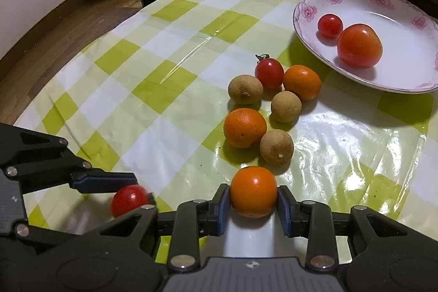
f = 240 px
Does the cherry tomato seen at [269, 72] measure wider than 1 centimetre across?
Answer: yes
